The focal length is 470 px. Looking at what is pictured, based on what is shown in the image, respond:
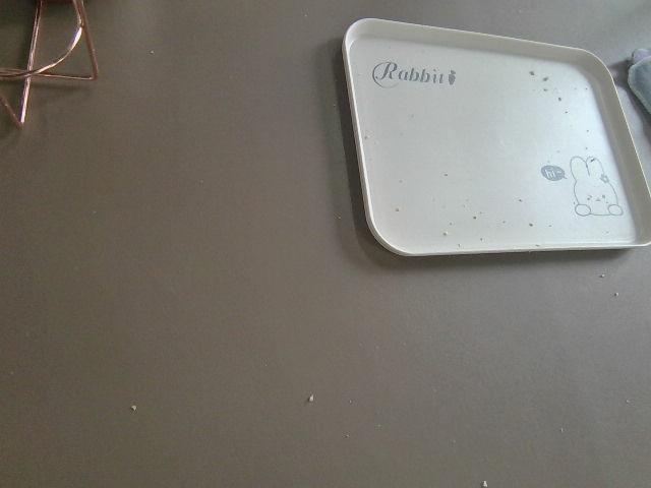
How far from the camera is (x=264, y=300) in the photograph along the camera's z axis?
1.086 ft

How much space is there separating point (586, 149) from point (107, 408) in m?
0.477

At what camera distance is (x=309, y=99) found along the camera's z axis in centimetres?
39.3

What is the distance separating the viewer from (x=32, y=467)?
10.34 inches

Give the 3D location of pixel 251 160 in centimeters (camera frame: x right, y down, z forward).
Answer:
(-5.6, -6.6, 36.0)

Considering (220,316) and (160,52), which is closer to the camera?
(220,316)

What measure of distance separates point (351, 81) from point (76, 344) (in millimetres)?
285

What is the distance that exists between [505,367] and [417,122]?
0.219m

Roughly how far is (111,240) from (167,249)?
0.117 feet

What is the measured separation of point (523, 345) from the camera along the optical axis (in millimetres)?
385

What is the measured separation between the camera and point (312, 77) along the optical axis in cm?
40.0

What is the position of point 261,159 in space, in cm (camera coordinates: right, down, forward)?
(-4.9, -6.7, 36.3)

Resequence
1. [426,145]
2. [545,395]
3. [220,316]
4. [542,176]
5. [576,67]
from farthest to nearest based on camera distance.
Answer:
1. [576,67]
2. [542,176]
3. [426,145]
4. [545,395]
5. [220,316]

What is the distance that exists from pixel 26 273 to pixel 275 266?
156mm

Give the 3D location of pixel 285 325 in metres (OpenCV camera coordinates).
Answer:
(-0.028, 0.055, 0.330)

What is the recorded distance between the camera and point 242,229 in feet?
1.120

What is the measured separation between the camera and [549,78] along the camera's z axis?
1.605ft

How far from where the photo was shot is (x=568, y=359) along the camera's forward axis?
39.4 centimetres

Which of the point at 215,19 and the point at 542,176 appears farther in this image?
the point at 542,176

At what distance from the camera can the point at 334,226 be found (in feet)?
1.195

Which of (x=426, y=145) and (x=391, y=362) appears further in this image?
(x=426, y=145)

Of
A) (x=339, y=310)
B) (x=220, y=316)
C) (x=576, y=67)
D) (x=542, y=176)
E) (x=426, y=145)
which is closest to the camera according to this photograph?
(x=220, y=316)
